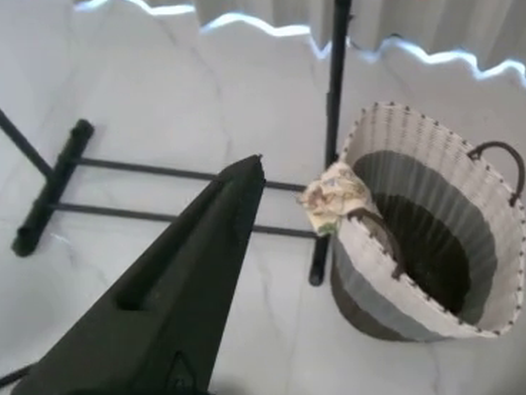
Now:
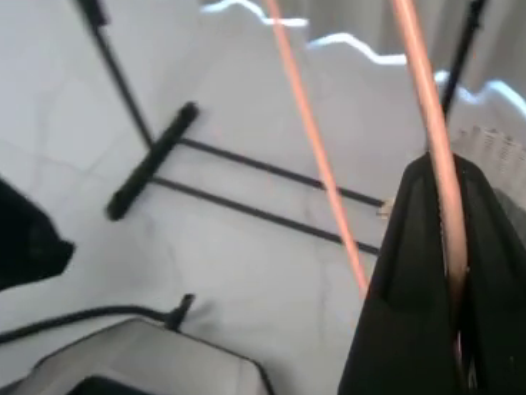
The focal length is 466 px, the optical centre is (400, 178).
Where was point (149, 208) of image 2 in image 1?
[64, 236]
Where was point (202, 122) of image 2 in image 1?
[99, 138]
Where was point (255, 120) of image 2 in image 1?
[157, 127]
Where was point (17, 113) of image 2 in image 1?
out of view
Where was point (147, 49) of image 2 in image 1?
[18, 72]
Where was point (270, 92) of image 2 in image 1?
[167, 94]
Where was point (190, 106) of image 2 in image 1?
[83, 124]
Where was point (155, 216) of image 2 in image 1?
[73, 244]
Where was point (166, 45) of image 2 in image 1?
[39, 64]
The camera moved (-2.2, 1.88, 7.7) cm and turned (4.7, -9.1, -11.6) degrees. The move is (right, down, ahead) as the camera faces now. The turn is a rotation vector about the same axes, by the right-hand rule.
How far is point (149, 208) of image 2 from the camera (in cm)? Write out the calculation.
Match in image 1: (64, 236)
Lens distortion: too large to triangulate
Estimated depth ~ 119.3 cm
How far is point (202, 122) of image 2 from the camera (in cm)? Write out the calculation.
Match in image 1: (99, 138)
Lens distortion: small
Corrected for the turn = (99, 138) rotated by (-4.7, 9.1, 11.6) degrees = (205, 130)
Disparity in y = 130 - 122 = 8 px, too small to triangulate
Estimated depth ~ 135.7 cm
